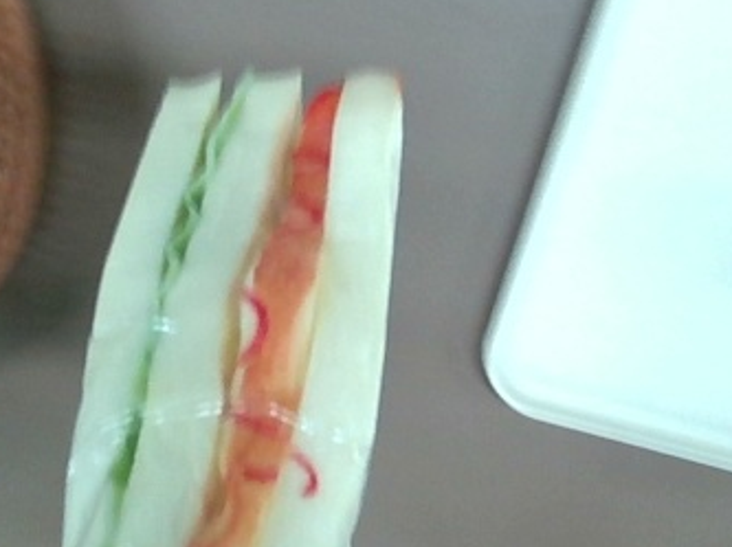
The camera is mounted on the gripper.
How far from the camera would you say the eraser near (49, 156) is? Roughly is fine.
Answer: I don't see the eraser anywhere in the frame.
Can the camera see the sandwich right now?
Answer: yes
